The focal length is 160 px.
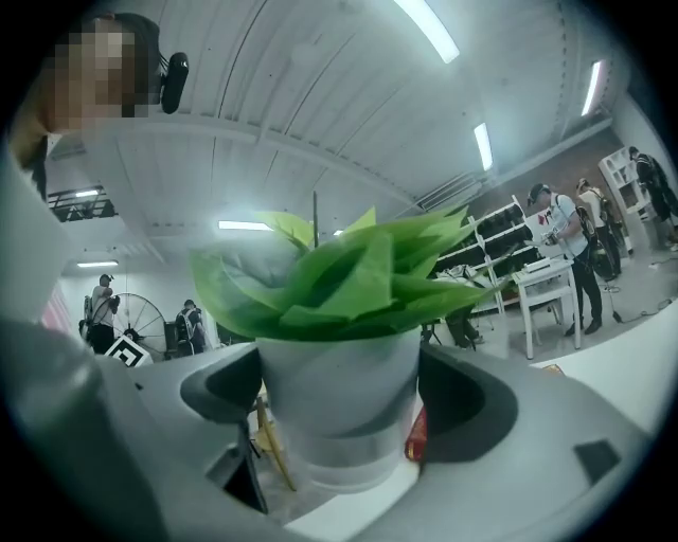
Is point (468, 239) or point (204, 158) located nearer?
point (204, 158)

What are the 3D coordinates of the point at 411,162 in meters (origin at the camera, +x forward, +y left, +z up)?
(2.140, -1.173, 1.702)

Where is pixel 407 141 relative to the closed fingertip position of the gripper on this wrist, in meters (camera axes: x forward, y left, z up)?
(1.619, -0.947, 1.789)

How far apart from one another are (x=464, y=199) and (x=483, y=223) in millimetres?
890

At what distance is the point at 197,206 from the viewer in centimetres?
195.6

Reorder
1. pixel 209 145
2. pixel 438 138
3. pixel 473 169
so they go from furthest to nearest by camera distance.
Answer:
pixel 473 169, pixel 438 138, pixel 209 145

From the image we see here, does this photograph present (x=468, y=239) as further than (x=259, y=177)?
Yes

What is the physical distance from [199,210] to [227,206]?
0.48 metres

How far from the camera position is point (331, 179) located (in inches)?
89.05

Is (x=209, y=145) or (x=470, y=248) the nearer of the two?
(x=209, y=145)

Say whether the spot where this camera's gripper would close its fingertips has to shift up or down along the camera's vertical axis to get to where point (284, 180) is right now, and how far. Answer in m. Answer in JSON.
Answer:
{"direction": "up", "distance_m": 1.324}

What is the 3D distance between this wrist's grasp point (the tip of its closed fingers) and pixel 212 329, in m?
4.56

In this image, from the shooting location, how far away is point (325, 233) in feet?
13.20

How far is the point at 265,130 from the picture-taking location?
117.7 centimetres

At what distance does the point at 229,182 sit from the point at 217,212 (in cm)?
74.3

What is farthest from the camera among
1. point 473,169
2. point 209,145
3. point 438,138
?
point 473,169

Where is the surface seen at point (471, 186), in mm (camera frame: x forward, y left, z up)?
(2449, -2702, 1660)

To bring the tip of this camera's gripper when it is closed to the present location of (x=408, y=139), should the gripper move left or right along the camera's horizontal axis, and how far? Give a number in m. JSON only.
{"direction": "right", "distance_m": 0.951}

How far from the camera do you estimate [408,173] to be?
237.8 centimetres

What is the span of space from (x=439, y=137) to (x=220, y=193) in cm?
324.0

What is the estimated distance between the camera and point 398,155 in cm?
197.0

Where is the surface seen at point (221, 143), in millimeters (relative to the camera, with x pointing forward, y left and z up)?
(1232, 1262, 1367)

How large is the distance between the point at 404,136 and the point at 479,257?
2538 millimetres

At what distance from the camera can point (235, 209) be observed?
7.603 ft

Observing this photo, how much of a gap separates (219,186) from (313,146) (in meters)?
1.40

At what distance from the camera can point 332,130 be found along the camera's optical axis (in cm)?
147.6

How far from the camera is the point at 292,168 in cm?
190.1
